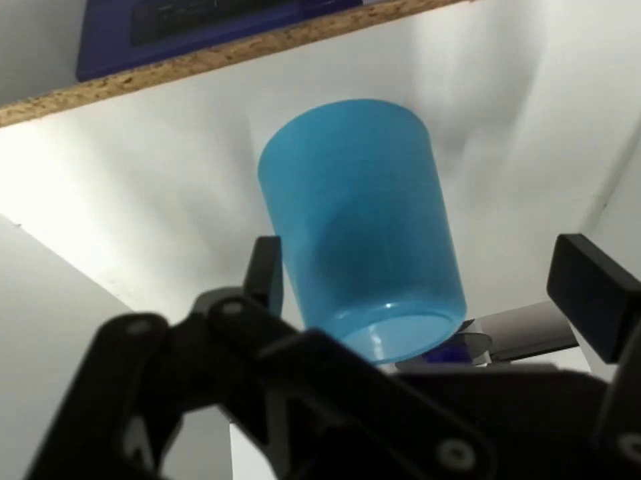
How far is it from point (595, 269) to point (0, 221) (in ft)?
0.72

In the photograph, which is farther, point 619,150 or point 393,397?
point 619,150

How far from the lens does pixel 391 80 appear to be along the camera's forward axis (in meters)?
0.17

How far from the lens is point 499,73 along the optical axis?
0.561 feet

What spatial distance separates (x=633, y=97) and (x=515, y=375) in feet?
0.49

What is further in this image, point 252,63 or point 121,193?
point 121,193

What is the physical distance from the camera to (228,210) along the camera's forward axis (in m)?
0.22

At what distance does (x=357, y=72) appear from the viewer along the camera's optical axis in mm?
165

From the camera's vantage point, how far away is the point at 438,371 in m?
0.09

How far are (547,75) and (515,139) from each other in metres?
0.03

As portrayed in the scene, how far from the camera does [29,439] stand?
0.19 m

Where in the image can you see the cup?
(366,200)

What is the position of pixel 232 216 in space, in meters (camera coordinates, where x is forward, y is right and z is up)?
(0.222, -0.039, 0.011)

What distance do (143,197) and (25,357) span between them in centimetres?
7.9

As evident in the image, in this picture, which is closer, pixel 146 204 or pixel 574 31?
pixel 574 31

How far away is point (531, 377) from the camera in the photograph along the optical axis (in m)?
0.09

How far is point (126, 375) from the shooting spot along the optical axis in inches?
3.55

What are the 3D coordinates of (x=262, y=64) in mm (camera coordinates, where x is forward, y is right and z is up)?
(159, -19, 57)
